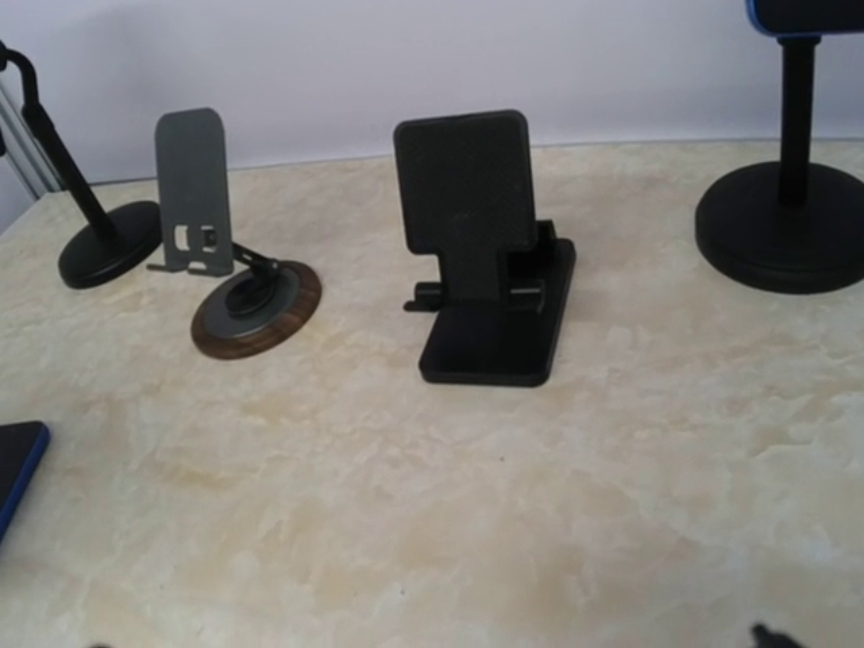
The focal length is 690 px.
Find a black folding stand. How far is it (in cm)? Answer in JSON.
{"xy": [489, 270], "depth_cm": 33.8}
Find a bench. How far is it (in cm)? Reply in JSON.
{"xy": [473, 500], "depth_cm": 30.4}
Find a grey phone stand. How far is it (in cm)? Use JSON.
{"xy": [223, 257], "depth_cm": 39.5}
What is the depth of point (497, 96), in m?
0.533
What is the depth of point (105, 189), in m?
0.720
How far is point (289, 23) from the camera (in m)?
0.546
